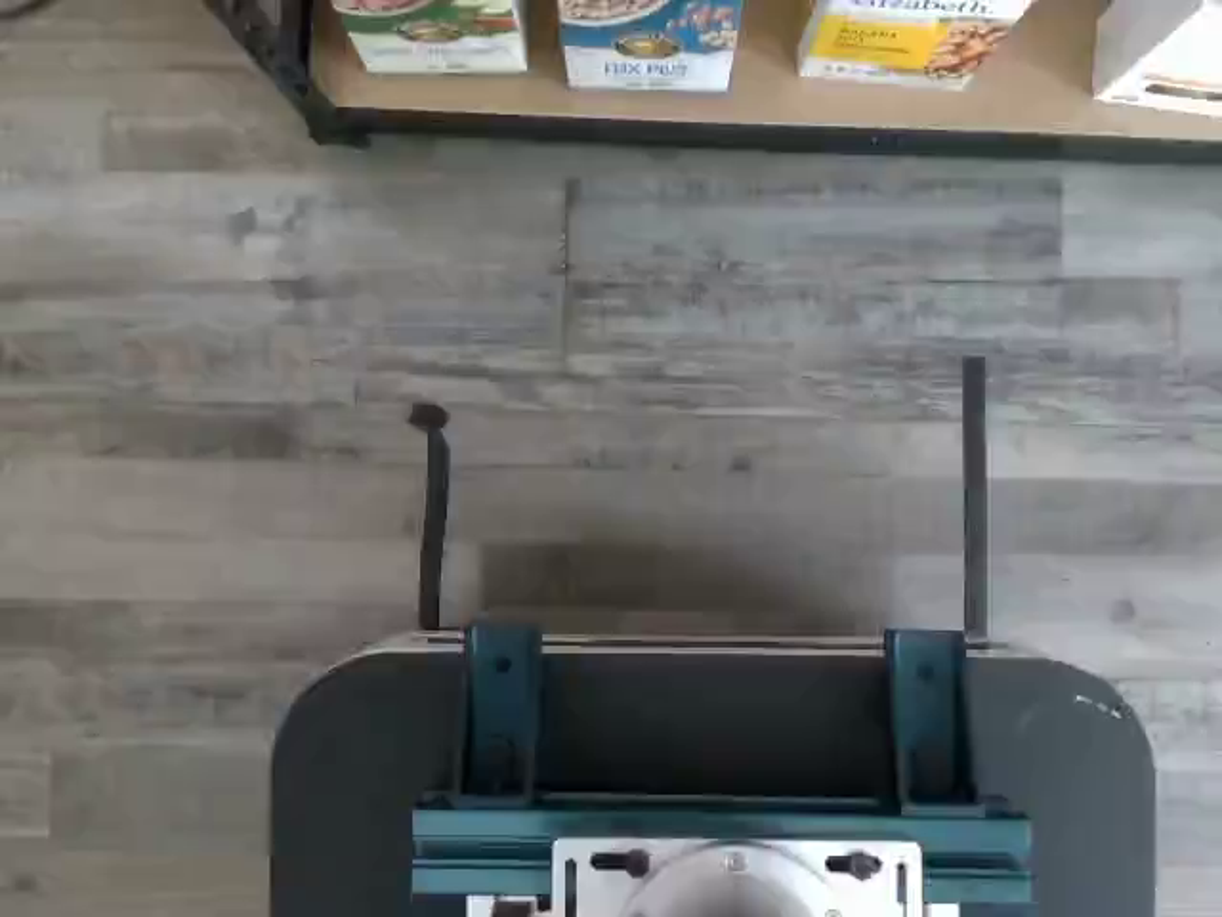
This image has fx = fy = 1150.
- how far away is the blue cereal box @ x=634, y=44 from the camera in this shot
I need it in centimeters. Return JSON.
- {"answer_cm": 82.8}
